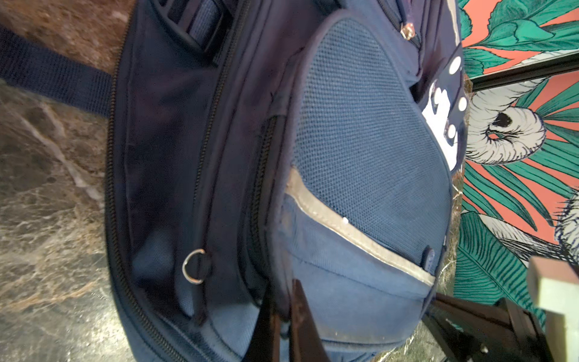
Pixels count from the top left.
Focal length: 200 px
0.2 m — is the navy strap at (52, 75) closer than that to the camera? Yes.
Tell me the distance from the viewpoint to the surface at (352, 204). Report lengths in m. 0.116 m.
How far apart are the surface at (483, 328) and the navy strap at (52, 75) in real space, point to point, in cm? 37.4 cm.
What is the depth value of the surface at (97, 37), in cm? 12.2 cm.
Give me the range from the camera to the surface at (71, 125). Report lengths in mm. 118 mm.
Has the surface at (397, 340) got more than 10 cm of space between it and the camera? Yes.
